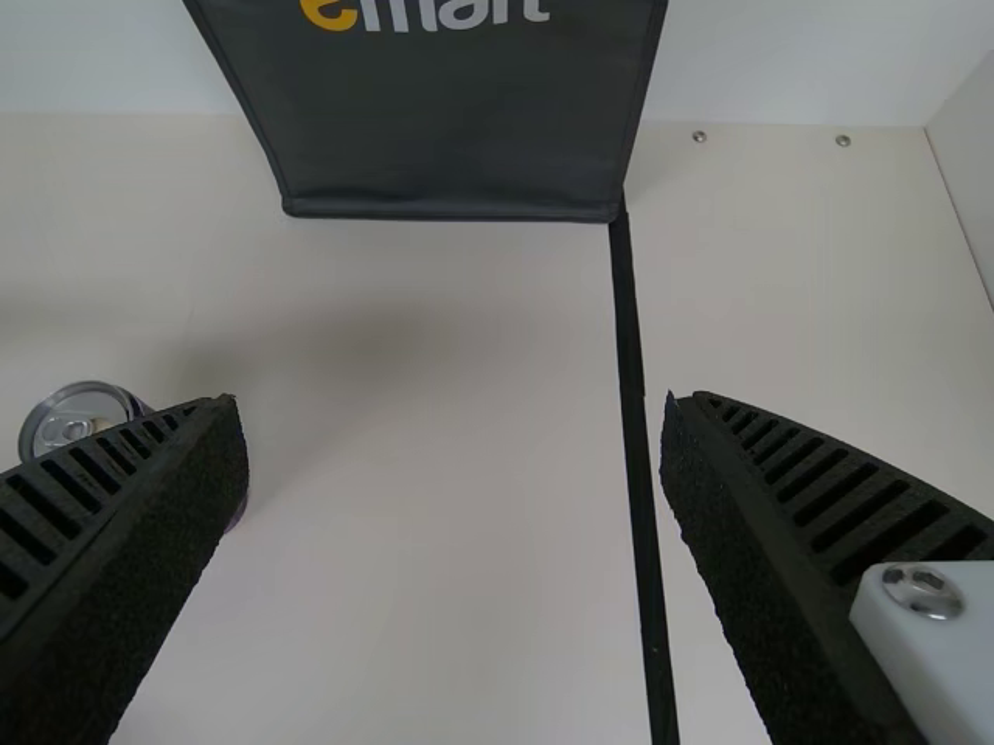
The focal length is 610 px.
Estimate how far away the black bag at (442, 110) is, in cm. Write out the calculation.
True size ≈ 28.6 cm
Endpoints: (246, 110), (640, 110)
Apparent size = 640 - 246 = 394 px
Depth = focal length · true size / apparent size = 610 · 28.6 / 394 = 44.3 cm
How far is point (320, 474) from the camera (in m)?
0.44
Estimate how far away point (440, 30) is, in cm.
37.4
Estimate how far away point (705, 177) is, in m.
0.56
